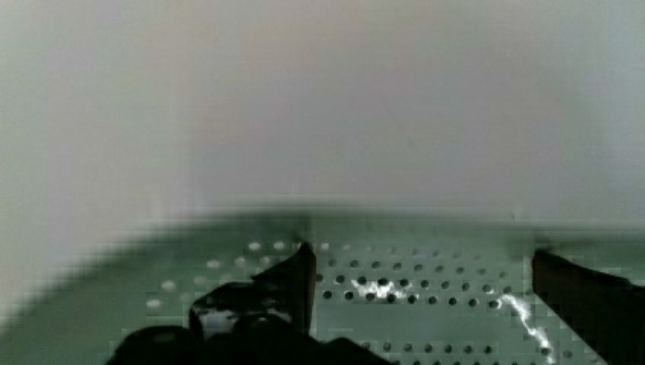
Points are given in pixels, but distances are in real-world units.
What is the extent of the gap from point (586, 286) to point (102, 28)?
18.9cm

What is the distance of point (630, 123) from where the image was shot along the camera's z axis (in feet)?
0.554

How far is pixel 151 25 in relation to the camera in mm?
175

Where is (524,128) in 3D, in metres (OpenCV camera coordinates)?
(0.070, -0.018, 0.168)

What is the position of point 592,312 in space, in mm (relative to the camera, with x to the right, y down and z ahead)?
(79, 41, 142)

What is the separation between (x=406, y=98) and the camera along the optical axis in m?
0.169

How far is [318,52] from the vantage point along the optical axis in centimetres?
17.0

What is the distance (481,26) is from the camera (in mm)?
168

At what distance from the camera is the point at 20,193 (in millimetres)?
176

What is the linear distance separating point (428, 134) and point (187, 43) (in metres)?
0.094

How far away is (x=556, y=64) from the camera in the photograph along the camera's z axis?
0.167m

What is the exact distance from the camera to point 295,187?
0.563 feet

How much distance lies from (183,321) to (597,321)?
13.9cm

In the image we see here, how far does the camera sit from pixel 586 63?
16.7 centimetres

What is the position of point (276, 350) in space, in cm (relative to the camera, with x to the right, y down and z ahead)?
(-1.0, 3.3, 9.1)

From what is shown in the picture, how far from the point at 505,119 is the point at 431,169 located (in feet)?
0.104

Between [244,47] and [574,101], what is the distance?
0.120m

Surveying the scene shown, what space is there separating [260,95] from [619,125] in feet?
0.425
